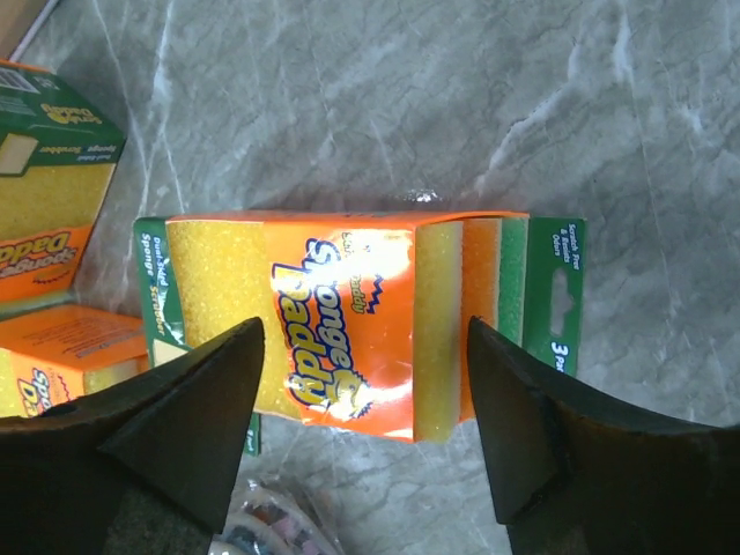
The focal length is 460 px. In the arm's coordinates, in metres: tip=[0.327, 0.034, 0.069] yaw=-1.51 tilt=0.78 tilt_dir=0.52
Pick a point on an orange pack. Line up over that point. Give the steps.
Orange pack: pixel (67, 352)
Where the gripper would land: (362, 331)
Offset right in the picture: about -0.162 m
Offset up in the picture: about -0.034 m
Picture right, in the arm's axes = (cos(yaw), sin(yaw)) = (cos(-1.51), sin(-1.51)) = (0.061, -0.998)
Picture up, in the arm's axes = (-sin(yaw), cos(yaw)) = (0.998, 0.061)
Move = offset right * picture right + offset up * picture up = -0.162 * (0.061, -0.998) + (-0.034) * (0.998, 0.061) = (-0.044, 0.160) m
Target = tip + move = (0.327, 0.034) + (-0.044, 0.160) = (0.283, 0.194) m
Length of the move = sqrt((-0.044)^2 + 0.160^2) = 0.166 m
Lined up before moving (within 0.02 m)? 0.166 >= 0.02, so no
